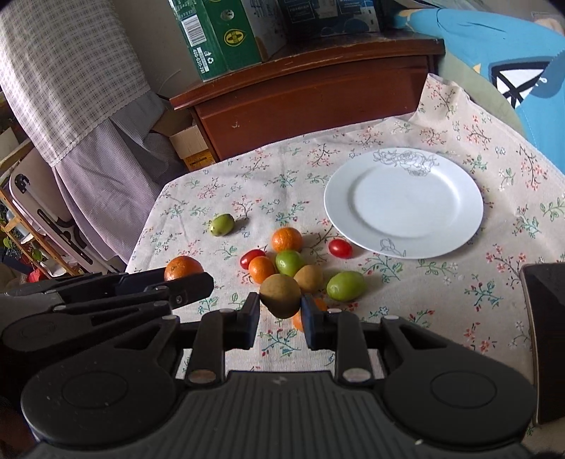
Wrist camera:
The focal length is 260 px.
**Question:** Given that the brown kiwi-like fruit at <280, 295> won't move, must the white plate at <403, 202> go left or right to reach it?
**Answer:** left

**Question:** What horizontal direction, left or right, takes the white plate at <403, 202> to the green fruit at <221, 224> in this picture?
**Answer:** left

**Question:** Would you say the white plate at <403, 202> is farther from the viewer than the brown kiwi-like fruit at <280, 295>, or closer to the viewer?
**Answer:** farther

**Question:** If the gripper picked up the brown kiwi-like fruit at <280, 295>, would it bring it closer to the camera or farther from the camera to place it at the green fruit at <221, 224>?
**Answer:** farther

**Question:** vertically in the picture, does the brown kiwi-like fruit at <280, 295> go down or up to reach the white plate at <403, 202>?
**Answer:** up

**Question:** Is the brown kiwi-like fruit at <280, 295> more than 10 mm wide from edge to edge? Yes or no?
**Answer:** yes

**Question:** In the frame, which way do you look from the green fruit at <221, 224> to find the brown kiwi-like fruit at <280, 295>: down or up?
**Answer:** down

